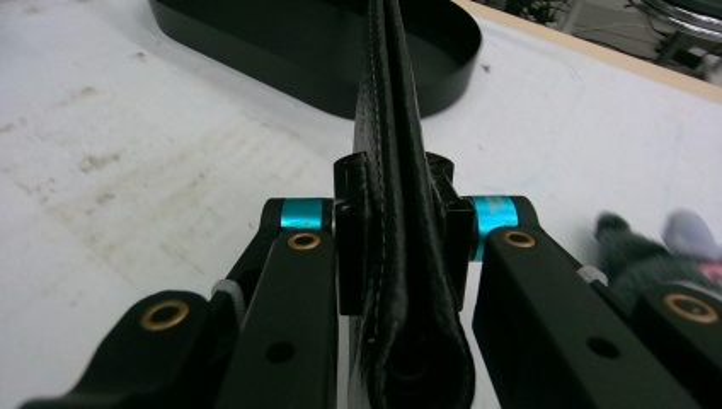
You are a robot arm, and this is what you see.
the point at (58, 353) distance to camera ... 15.0 cm
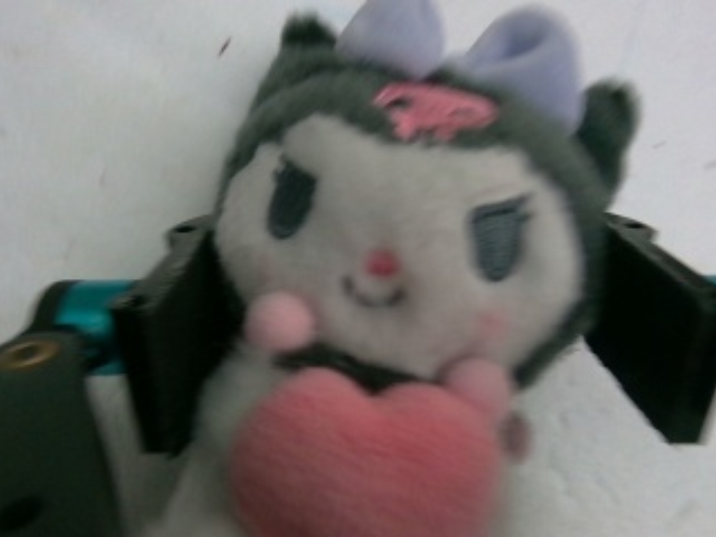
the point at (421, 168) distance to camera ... 7.0 cm
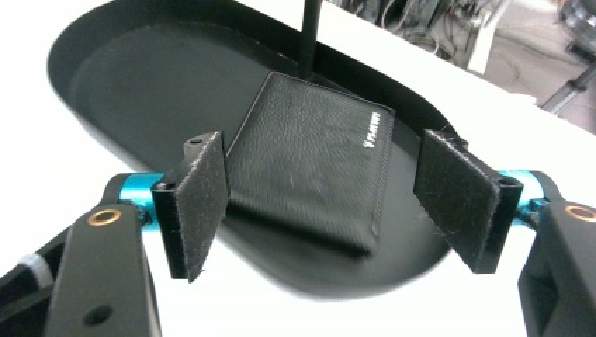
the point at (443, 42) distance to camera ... 142.0 cm
